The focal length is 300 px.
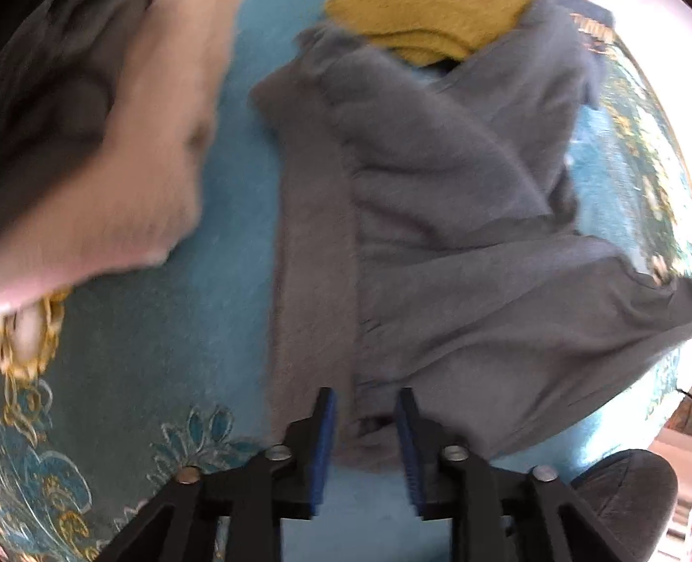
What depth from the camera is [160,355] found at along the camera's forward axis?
0.526 feet

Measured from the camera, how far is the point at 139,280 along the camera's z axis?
16.1cm

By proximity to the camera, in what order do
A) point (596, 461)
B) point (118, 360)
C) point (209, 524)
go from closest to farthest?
1. point (209, 524)
2. point (118, 360)
3. point (596, 461)

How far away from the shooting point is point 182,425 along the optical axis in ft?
0.520

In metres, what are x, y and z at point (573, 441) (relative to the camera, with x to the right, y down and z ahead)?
(0.249, 0.169, 0.223)

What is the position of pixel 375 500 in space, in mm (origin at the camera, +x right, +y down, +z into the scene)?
(20, 160, 176)

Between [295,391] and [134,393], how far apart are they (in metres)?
0.113

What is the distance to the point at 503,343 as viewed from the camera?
0.177 meters

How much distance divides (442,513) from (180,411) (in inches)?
6.64

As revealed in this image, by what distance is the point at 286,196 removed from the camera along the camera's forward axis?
0.183 meters

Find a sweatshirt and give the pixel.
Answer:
(454,227)

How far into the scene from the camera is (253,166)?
0.183 metres

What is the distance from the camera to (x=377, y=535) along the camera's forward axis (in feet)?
0.566

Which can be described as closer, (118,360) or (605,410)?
(118,360)

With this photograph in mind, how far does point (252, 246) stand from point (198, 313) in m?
0.053

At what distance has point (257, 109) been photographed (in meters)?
0.185

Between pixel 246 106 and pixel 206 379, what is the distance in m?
0.190

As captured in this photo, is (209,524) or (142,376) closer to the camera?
(209,524)
